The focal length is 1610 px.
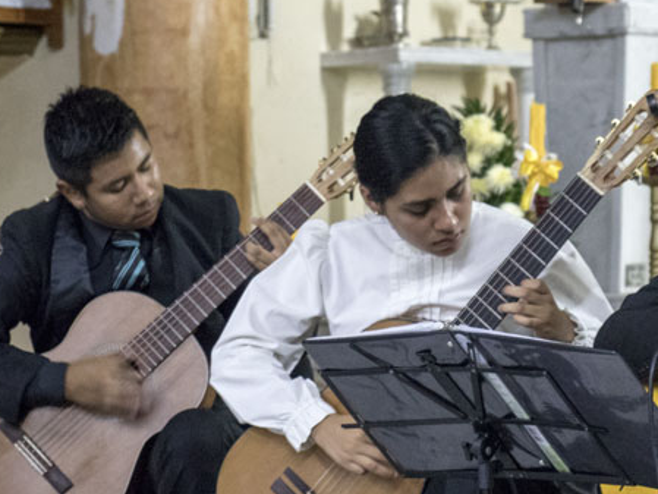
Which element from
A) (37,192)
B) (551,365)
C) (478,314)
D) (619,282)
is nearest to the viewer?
(551,365)

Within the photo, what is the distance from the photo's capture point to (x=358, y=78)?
789cm

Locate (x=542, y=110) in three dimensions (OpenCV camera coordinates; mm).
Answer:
(658, -419, 4968)

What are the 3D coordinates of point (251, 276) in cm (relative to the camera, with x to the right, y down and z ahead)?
(-19, 7, 384)

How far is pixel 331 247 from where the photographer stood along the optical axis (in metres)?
3.58

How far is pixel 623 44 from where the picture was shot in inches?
205

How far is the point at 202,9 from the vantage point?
602 cm

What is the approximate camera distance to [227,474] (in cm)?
338

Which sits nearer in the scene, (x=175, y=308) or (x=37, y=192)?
(x=175, y=308)

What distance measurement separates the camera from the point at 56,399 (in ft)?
12.2

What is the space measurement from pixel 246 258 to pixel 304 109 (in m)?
3.86

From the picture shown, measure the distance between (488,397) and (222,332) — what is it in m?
1.32

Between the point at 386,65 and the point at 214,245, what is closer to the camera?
the point at 214,245

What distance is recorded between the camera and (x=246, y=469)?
3.37 metres

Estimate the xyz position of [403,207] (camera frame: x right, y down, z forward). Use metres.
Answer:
(0.16, -0.08, 3.38)

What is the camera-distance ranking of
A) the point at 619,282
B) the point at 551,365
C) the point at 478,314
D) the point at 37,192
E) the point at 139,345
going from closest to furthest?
the point at 551,365 < the point at 478,314 < the point at 139,345 < the point at 619,282 < the point at 37,192

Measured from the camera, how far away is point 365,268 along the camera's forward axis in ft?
11.6

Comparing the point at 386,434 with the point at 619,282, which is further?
the point at 619,282

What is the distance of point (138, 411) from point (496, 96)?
16.8ft

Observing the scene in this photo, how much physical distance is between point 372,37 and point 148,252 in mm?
3893

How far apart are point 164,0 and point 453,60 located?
214 cm

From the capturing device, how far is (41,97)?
6.97 metres

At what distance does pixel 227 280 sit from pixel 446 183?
69cm
